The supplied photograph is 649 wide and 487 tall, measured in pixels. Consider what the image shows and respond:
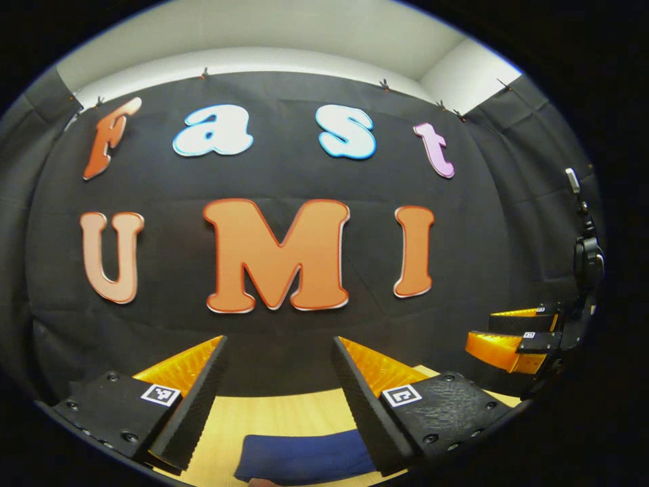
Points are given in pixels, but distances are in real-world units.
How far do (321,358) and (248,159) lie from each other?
2.289ft

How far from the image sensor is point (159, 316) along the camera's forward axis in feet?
1.404

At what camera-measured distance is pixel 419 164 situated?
2.250 feet

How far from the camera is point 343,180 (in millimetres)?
603

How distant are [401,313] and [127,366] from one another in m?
0.926

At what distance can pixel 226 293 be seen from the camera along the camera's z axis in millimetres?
489

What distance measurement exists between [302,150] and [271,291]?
0.455 meters

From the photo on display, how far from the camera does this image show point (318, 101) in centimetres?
59.8

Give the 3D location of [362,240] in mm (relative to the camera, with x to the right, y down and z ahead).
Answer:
(106, -10, 601)

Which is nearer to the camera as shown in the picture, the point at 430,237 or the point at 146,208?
the point at 146,208

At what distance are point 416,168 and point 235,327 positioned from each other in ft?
2.647

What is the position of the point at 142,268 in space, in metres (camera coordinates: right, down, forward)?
(-0.474, 0.075, 0.418)

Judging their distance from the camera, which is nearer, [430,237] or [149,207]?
[149,207]

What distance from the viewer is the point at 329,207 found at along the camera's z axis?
58.4 centimetres

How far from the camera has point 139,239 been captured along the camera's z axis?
0.417m

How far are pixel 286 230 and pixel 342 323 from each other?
1.115 feet

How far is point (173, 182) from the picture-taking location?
0.458 metres

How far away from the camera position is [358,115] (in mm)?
627

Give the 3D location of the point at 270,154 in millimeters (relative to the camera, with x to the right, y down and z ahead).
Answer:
(-141, -285, 547)

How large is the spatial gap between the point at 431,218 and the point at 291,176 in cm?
45.1

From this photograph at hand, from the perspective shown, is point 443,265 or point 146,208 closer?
point 146,208
